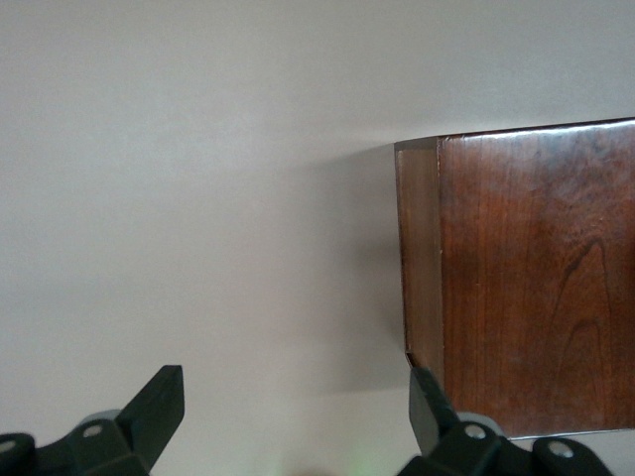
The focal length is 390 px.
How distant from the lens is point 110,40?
1.750 ft

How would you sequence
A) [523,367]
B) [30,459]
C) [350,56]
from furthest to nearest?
[350,56], [523,367], [30,459]

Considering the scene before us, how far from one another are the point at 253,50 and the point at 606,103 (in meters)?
0.520

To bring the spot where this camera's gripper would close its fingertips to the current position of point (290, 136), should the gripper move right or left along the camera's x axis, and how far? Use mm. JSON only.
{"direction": "left", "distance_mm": 34}

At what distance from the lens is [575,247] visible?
38.6 cm

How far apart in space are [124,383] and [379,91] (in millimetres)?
627

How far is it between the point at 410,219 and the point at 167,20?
43.4cm

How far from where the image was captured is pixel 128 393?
65.3cm

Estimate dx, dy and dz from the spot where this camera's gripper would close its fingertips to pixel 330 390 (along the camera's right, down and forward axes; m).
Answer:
(0.028, 0.191, 0.491)

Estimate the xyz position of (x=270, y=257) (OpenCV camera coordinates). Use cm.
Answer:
(-7.9, 2.4, 60.4)

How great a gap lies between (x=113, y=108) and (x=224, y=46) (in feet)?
0.609

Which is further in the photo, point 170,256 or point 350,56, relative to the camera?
point 170,256

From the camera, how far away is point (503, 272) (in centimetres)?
39.2

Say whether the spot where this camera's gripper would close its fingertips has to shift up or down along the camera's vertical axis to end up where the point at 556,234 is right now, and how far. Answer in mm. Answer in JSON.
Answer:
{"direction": "up", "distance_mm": 70}

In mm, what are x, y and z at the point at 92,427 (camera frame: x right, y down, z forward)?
(-61, 50, 102)

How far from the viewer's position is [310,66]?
54.4cm

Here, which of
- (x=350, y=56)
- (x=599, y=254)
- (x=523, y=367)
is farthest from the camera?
(x=350, y=56)

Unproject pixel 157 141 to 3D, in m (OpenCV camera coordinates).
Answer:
(-0.241, -0.149, 0.564)

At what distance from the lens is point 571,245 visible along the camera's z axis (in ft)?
1.266

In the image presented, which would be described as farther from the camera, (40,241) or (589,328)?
(40,241)

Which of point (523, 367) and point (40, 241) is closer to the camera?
point (523, 367)

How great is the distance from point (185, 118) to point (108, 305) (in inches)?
12.78

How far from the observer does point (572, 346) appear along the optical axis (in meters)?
0.411

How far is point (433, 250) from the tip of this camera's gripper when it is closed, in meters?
0.288

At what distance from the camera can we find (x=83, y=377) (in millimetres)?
646

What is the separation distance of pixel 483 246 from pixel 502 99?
0.953 feet

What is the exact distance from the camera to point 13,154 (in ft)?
1.857
